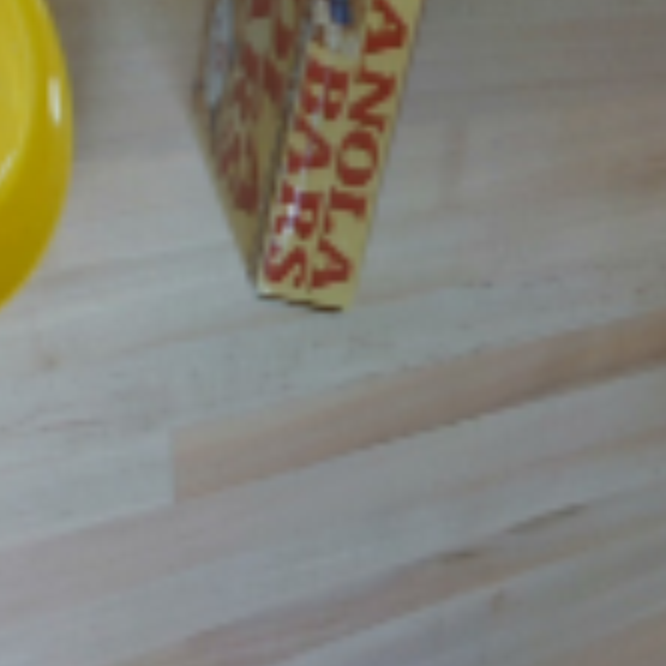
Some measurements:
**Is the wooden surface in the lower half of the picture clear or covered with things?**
The lower half of the wooden surface is clear.

**Between the granola box seen at 315,99 and the point at 381,501, what's closest to the camera? Reply in plain English.**
In the comparison between the granola box seen at 315,99 and the point at 381,501, the closer to the camera is the granola box seen at 315,99.

**What's the straight distance from the granola box seen at 315,99 over to the point at 549,219? Reply in plain English.**
Measured in 3D, the distance from the granola box seen at 315,99 to the point at 549,219 is 0.237 m.

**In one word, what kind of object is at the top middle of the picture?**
Box

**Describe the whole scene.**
A yellow granola bars box with red lettering sits on a light wooden surface, partly cut off by the top of the picture. Part of a shiny, rounded yellow object shows at the upper left edge. The rest of the surface is bare, with visible planks and grain.

